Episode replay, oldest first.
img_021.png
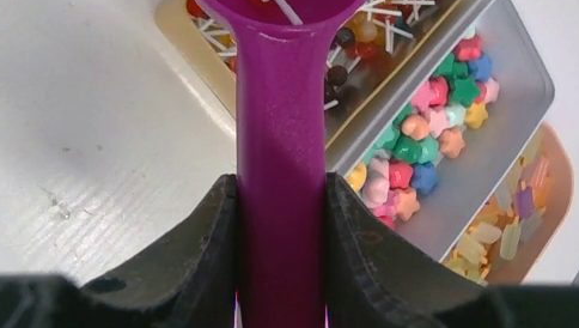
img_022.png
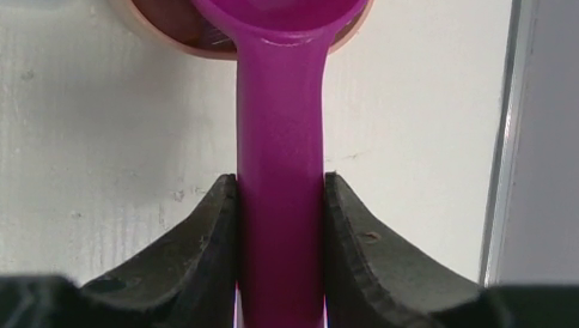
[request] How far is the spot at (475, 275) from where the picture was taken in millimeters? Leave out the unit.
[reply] 314
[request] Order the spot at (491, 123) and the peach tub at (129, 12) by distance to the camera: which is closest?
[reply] peach tub at (129, 12)
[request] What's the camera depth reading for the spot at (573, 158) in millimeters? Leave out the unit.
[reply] 328
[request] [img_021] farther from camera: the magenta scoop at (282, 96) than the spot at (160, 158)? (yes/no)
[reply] No.
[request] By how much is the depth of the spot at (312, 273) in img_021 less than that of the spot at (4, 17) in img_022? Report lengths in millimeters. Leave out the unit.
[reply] 53
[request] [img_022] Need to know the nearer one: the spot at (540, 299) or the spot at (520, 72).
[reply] spot at (540, 299)
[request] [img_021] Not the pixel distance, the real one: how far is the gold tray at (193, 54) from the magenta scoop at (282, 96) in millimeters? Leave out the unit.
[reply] 161
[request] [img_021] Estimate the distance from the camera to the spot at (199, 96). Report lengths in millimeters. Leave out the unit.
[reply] 301
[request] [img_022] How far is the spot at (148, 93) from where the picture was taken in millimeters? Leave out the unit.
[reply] 208
